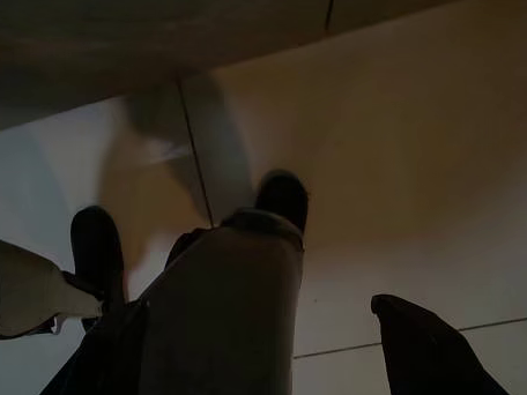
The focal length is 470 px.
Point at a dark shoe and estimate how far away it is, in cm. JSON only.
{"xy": [282, 194], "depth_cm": 57.7}
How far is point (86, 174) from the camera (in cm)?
62.7
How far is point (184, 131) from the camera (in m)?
0.60
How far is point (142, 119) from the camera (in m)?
0.60
